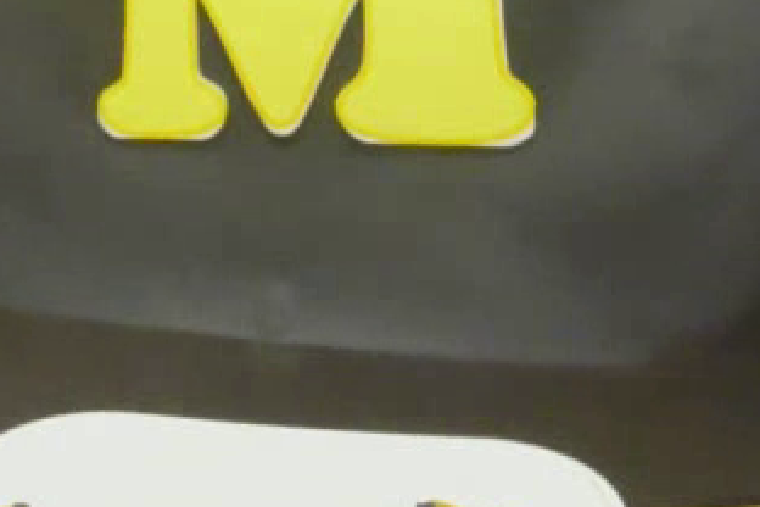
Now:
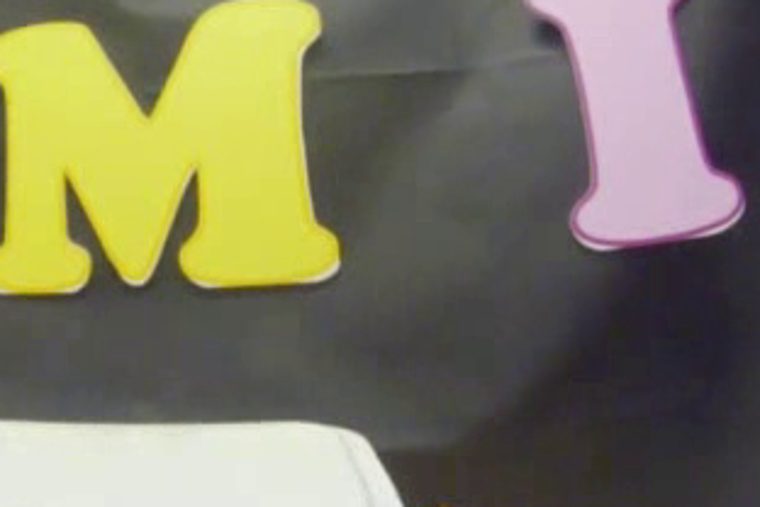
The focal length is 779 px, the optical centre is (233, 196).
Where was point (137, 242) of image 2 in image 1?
[285, 81]
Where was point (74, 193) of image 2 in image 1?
[208, 18]
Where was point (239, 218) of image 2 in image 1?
[414, 58]
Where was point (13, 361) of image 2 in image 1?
[131, 225]
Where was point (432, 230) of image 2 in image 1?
[650, 96]
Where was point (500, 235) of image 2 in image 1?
[731, 113]
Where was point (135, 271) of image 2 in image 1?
[281, 118]
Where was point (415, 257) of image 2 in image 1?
[626, 126]
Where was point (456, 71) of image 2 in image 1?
out of view
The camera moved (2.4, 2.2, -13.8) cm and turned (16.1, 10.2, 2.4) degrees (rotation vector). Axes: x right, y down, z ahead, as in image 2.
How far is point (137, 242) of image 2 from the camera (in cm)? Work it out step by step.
In image 1: (285, 81)
Lens distortion: too large to triangulate
Depth ≈ 71.1 cm
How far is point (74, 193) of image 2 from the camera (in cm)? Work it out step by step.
In image 1: (208, 18)
Lens distortion: too large to triangulate
Depth ≈ 72.9 cm
